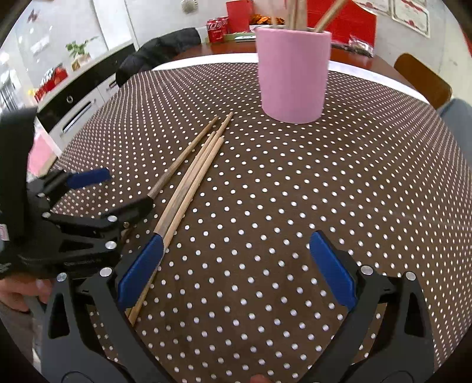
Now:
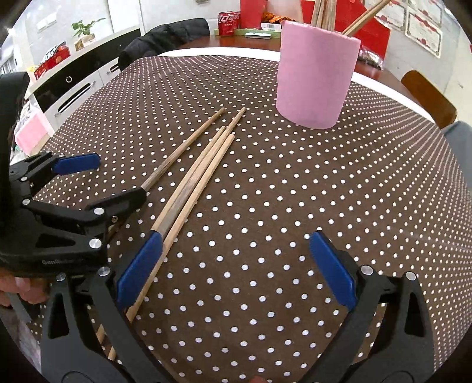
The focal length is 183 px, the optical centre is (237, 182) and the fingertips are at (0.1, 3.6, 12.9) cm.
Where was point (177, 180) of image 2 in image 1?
[175, 183]
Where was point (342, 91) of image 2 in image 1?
[320, 85]
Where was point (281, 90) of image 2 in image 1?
[263, 92]
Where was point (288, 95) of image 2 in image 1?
[269, 96]
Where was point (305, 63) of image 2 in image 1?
[280, 63]
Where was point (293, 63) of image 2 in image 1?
[270, 65]
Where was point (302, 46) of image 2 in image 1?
[275, 48]
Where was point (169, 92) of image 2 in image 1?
[165, 105]
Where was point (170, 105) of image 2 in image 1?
[166, 116]
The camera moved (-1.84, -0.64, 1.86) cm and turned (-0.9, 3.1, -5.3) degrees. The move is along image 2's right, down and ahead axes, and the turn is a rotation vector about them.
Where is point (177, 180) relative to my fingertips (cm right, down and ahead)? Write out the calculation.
Match in image 1: (175, 183)
Lens distortion: small
Corrected for the turn = (175, 183) rotated by (0.9, -3.1, 5.3) degrees = (164, 174)
Disparity in x = 164 - 177 = -13 px
Pixels from centre = 164 - 237 = -73 px
Depth = (focal length * move right - pixels from centre * move ahead) / disparity = (183 * (-1.84) - (-73) * 1.86) / (-13) = (-336.72 - (-135.78)) / (-13) = -200.94 / (-13) = 15.5 cm
Right of the camera = (x - centre x) * depth / focal length = (177 - 237) * 15.5 / 183 = -5.1 cm
Down from the camera = (y - centre y) * depth / focal length = (180 - 182) * 15.5 / 183 = -0.2 cm
From the fingertips = (right, down, depth) - fingertips = (-5.1, -0.2, 15.5) - (0.1, 3.6, 12.9) = (-5.2, -3.8, 2.6) cm
Would closing now pinch that exact spot? no
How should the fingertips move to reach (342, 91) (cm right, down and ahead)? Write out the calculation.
Match in image 1: (320, 85)
Lens distortion: too large to triangulate
Depth by eye ~ 13.9 cm
Right of the camera ~ 10.3 cm
Down from the camera ~ -8.7 cm
From the fingertips = (right, down, depth) - fingertips = (10.3, -8.7, 13.9) - (0.1, 3.6, 12.9) = (10.2, -12.3, 1.0) cm
Would closing now pinch that exact spot? no
